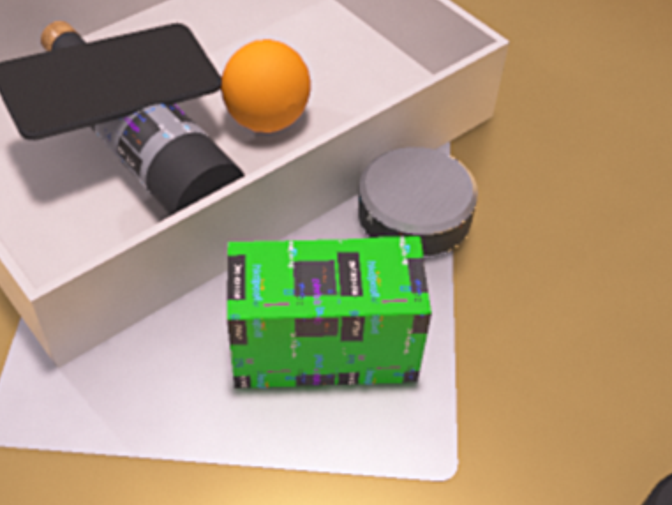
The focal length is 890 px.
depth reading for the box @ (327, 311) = 51.6 cm
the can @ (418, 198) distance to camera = 63.4 cm
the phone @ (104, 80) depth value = 64.8 cm
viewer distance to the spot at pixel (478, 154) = 71.7 cm
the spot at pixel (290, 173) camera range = 60.7 cm
